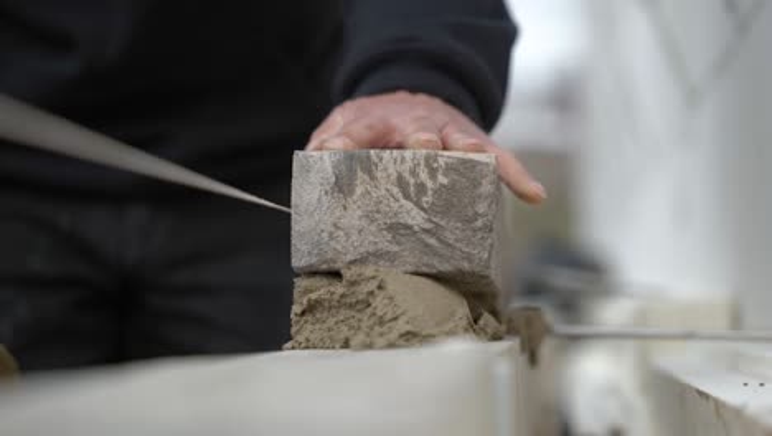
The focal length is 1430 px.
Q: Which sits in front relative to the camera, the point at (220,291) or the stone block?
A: The stone block
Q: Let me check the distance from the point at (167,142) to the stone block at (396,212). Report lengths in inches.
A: ~12.5 inches
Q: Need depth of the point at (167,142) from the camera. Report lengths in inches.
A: ~39.6 inches
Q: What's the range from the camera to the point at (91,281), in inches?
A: ~39.2 inches
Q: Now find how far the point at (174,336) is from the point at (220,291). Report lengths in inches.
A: ~1.9 inches
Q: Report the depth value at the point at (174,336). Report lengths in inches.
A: ~40.9 inches
